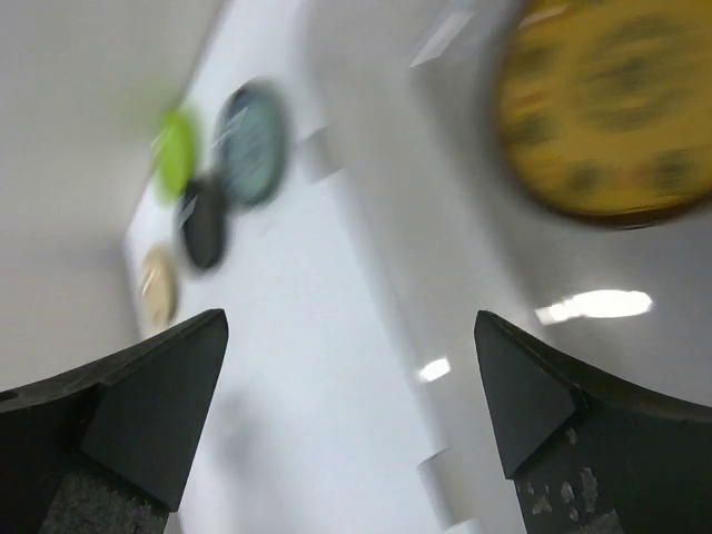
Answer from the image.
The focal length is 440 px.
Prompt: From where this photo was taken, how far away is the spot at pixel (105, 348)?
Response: 92 cm

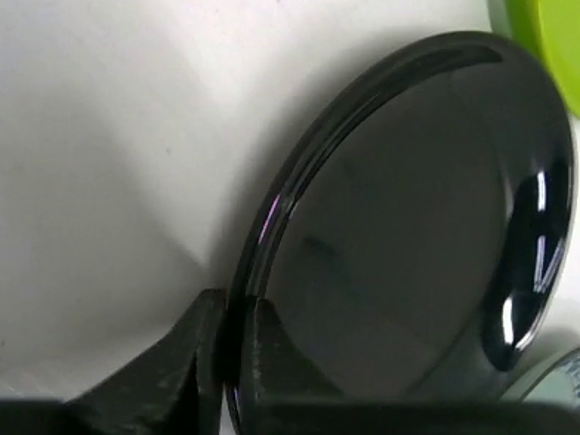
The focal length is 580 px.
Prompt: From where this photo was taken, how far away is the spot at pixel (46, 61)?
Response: 11 cm

